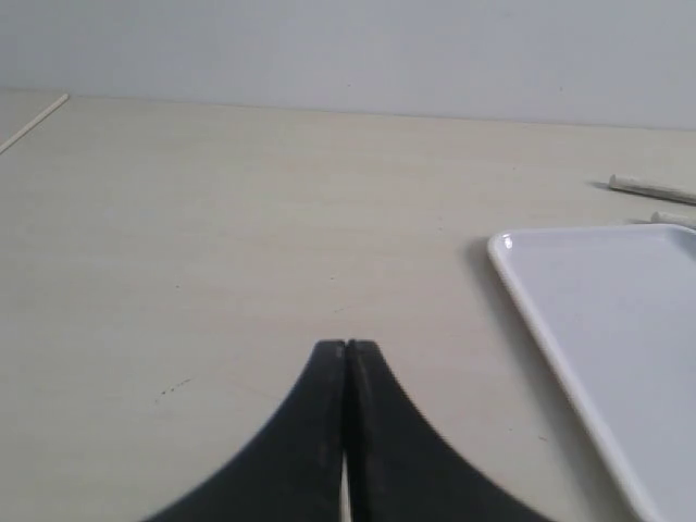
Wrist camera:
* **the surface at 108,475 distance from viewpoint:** 27.6 centimetres
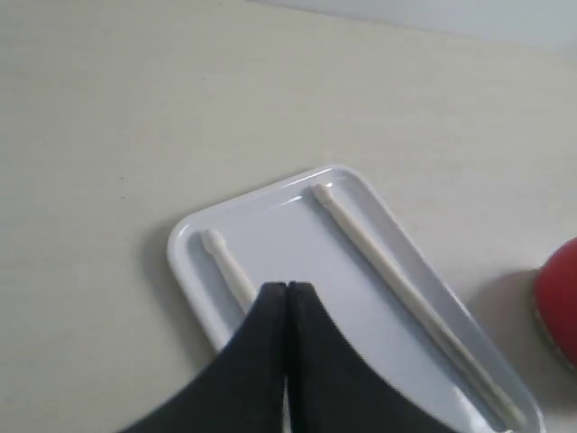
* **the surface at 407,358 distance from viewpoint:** 32.6 centimetres
